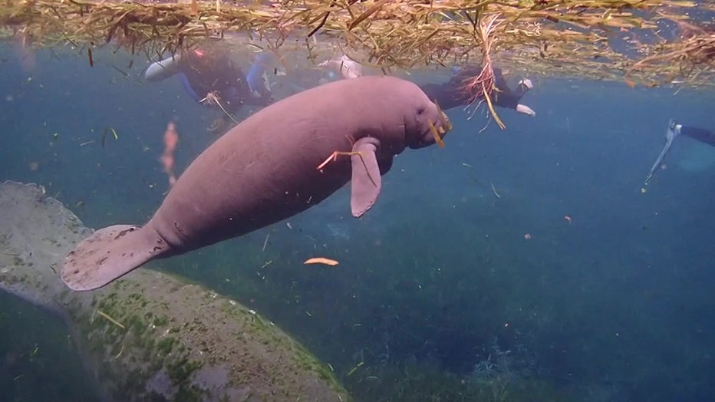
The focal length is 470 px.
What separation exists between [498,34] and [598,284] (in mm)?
13962

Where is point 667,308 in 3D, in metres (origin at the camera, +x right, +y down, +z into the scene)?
(11.70, 4.04, 17.55)

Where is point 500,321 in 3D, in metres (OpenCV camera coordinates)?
(3.80, 3.18, 12.34)

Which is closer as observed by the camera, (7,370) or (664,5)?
(664,5)

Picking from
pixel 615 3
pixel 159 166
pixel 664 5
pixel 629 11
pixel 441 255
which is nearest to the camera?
pixel 615 3

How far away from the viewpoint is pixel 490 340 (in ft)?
37.2

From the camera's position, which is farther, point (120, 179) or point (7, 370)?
point (120, 179)

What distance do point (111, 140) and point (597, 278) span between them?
30.8 m

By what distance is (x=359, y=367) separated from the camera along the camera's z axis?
31.0ft

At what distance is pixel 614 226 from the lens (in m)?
27.6

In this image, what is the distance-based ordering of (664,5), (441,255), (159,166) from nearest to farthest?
(664,5) → (441,255) → (159,166)

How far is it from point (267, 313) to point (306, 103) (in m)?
6.95

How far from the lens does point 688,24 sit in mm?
7488

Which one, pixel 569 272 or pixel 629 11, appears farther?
pixel 569 272

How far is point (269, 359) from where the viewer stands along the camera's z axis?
550 centimetres

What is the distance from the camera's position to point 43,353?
878 centimetres

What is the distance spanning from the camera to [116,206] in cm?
1733

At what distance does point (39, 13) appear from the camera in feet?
24.1

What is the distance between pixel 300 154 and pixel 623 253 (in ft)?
75.1

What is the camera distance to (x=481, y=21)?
18.3ft

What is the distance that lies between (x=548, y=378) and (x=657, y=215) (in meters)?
31.5

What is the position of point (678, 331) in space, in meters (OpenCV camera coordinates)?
(11.02, 4.46, 15.98)

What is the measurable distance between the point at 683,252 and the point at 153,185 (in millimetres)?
28175
